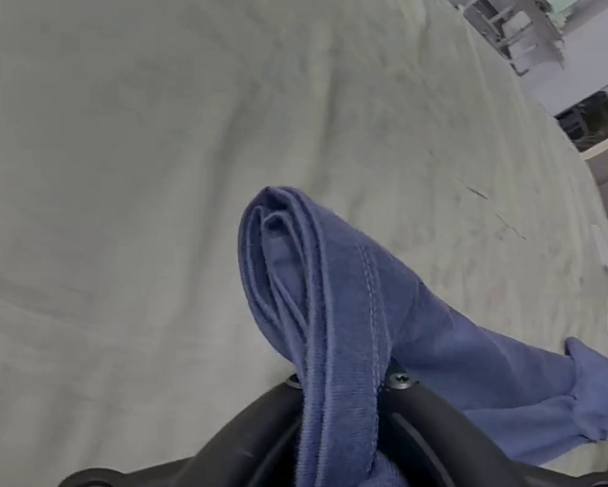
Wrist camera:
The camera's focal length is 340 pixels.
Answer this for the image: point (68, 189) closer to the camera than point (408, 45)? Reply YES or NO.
YES
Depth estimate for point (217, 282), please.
20.0 cm
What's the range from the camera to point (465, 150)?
44.2 cm
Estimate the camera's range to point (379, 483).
7.5 cm
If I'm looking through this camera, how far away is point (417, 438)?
6.9 cm
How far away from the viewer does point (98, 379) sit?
14.9 cm
